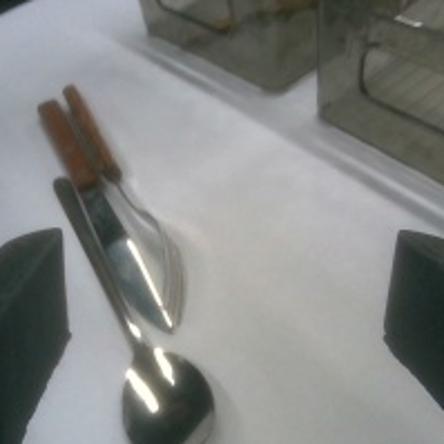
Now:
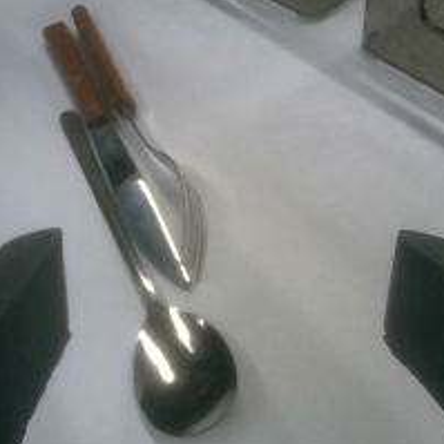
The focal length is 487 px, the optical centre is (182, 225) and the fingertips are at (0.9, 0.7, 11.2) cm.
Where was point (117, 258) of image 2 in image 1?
[107, 307]
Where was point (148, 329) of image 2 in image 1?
[135, 368]
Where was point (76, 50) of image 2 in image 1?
[68, 124]
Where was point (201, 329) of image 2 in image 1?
[182, 366]
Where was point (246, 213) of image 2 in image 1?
[221, 262]
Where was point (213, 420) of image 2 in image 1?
out of view
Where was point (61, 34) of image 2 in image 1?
[53, 110]
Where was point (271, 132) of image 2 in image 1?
[241, 191]
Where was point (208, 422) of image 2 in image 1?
out of view
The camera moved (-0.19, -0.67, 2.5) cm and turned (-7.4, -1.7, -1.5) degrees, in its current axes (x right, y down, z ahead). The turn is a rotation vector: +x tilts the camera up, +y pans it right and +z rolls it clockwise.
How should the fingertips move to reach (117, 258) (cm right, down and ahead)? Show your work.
In image 1: (107, 307)
Lens distortion: small
With the camera's turn undone = (107, 307) rotated by (7.4, 1.7, 1.5) degrees = (121, 241)
Shift in y = 241 - 258 = -17 px
Pixels from centre = 241 - 225 = 16 px
Depth = (focal length × move down - pixels from centre × move ahead) / shift = (487 × (-0.67) - 16 × 2.5) / (-17) = (-326.29 - 40) / (-17) = -366.29 / (-17) = 21.5 cm
Right of the camera = (x - centre x) × depth / focal length = (117 - 182) × 21.5 / 487 = -2.9 cm
Down from the camera = (y - centre y) × depth / focal length = (258 - 225) × 21.5 / 487 = 1.5 cm
From the fingertips = (right, down, depth) - fingertips = (-2.9, 1.5, 21.5) - (0.9, 0.7, 11.2) = (-3.8, 0.8, 10.3) cm
If I closed now, would that point be between the fingertips? no
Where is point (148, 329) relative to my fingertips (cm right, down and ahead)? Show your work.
In image 1: (135, 368)
Lens distortion: small
With the camera's turn undone = (135, 368) rotated by (7.4, 1.7, 1.5) degrees = (148, 301)
Shift in y = 301 - 329 = -28 px
Pixels from centre = 301 - 225 = 76 px
Depth = (focal length × move down - pixels from centre × move ahead) / shift = (487 × (-0.67) - 76 × 2.5) / (-28) = (-326.29 - 190) / (-28) = -516.29 / (-28) = 18.4 cm
Right of the camera = (x - centre x) × depth / focal length = (148 - 182) × 18.4 / 487 = -1.3 cm
Down from the camera = (y - centre y) × depth / focal length = (329 - 225) × 18.4 / 487 = 3.9 cm
From the fingertips = (right, down, depth) - fingertips = (-1.3, 3.9, 18.4) - (0.9, 0.7, 11.2) = (-2.2, 3.2, 7.2) cm
If I closed now, would that point be between the fingertips? no
